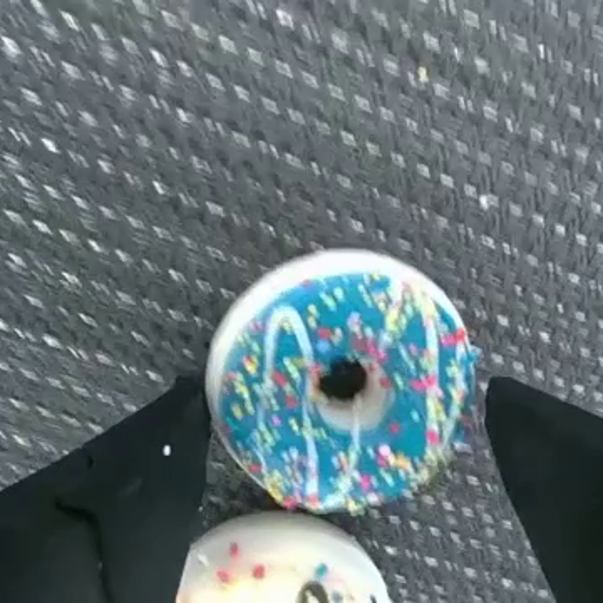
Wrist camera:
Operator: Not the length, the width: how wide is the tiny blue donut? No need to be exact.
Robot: 48 millimeters, roughly.
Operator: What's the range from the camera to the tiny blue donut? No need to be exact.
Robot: It's roughly 98 millimeters from the lens.
